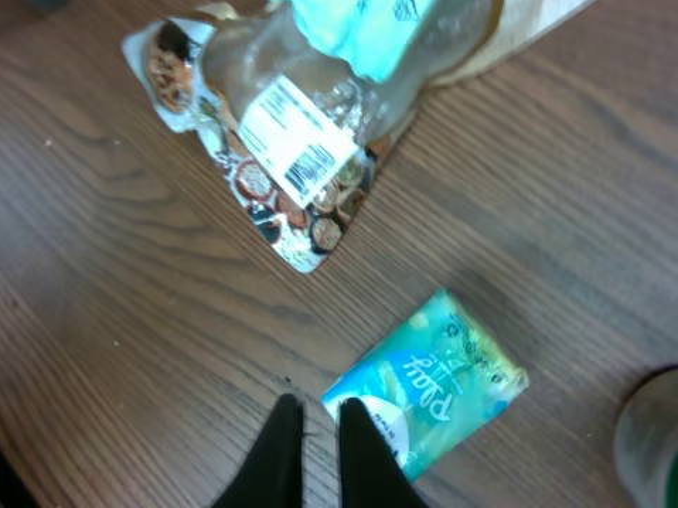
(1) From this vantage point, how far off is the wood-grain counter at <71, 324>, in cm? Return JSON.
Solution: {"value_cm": 28.8}
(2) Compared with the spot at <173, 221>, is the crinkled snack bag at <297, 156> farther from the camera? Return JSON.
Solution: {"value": false}
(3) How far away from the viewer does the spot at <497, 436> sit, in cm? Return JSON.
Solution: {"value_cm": 20.3}
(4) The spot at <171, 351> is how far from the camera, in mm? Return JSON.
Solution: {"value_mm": 261}
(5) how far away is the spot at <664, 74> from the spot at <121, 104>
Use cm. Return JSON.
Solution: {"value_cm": 29.6}
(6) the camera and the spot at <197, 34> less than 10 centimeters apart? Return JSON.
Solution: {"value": false}
